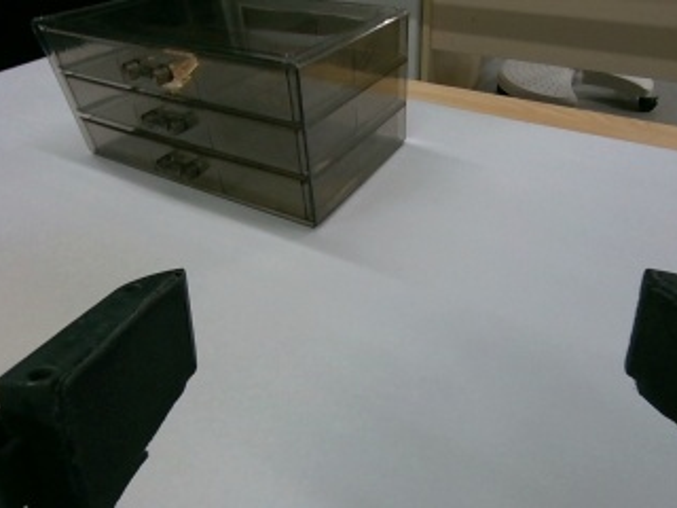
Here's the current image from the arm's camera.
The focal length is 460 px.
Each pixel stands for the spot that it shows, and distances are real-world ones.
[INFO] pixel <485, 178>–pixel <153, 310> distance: 295 mm
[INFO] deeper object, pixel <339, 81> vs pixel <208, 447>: Pixel <339, 81>
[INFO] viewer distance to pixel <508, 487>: 168 mm
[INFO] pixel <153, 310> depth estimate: 79 mm
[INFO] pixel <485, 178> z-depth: 331 mm
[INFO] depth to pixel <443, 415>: 193 mm
